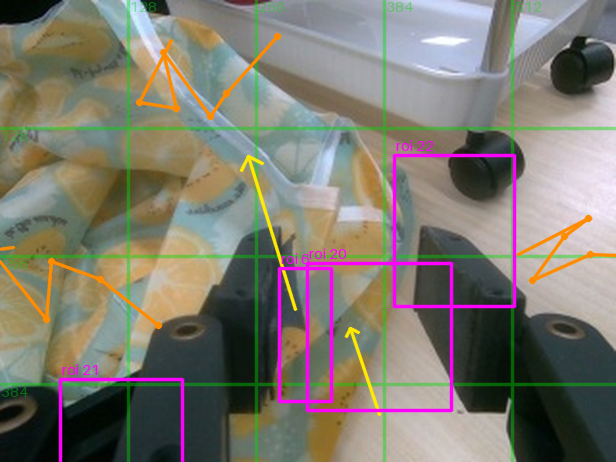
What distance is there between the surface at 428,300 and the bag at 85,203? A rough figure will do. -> approximately 201 millimeters
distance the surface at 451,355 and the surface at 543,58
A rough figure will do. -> approximately 265 millimeters
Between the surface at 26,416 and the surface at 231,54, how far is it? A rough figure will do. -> approximately 194 millimeters
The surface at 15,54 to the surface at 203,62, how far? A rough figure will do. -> approximately 116 millimeters
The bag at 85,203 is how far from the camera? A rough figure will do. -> approximately 227 millimeters
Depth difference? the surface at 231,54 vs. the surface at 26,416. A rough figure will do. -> approximately 158 millimeters
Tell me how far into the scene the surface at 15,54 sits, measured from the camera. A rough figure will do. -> approximately 236 millimeters
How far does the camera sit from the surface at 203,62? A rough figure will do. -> approximately 211 millimeters
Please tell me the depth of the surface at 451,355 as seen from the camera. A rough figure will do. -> approximately 83 millimeters
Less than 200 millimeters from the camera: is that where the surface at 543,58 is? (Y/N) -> N
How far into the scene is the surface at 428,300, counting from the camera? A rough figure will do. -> approximately 96 millimeters
